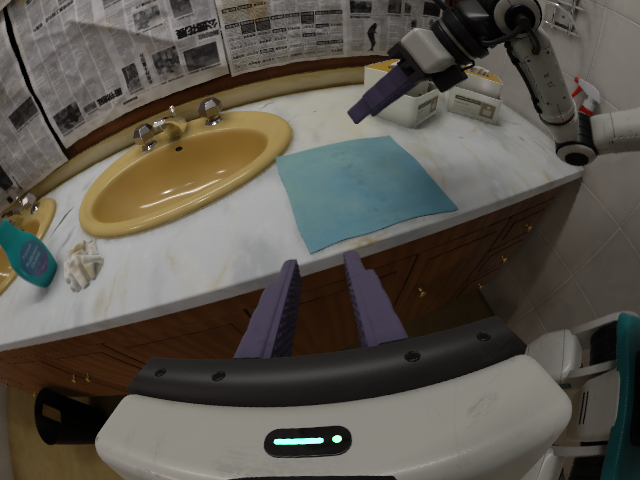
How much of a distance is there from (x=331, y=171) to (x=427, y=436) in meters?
0.41

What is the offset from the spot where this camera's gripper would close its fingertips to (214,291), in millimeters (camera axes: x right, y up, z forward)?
(-133, -41, 90)

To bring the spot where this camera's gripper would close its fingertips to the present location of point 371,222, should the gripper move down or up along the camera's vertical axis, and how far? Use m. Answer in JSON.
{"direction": "up", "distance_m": 0.047}

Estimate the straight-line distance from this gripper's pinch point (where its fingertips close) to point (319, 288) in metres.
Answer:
0.26

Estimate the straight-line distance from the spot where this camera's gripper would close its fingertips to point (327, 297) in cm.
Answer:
29.7

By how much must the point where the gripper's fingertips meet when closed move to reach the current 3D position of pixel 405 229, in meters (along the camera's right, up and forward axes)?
(0.114, 0.038, 0.128)

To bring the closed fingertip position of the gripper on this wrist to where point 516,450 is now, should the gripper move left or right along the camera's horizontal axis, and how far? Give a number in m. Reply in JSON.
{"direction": "right", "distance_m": 0.039}

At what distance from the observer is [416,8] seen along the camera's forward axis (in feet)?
1.65

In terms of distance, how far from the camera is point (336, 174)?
409mm

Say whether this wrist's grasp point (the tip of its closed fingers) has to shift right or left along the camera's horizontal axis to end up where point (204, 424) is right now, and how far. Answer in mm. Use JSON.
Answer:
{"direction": "left", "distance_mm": 31}

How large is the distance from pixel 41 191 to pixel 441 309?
1.70 metres

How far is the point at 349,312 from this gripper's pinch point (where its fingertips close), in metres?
0.43

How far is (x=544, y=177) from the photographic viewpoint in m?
0.40

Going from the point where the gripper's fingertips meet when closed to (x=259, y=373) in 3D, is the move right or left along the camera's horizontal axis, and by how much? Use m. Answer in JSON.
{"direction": "left", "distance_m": 0.020}

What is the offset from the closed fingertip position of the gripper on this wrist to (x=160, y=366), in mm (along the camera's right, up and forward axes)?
(-59, -22, -135)

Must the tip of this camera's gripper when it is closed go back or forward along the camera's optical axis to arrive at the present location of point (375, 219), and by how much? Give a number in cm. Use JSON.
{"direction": "forward", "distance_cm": 13.9}

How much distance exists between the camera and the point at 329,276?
1.422 feet

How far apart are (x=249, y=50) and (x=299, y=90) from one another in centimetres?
19.1

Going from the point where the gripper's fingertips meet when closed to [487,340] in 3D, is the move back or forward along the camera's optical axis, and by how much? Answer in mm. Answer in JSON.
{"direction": "back", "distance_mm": 145}

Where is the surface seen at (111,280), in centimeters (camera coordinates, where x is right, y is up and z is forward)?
(-32.8, -6.4, 30.8)
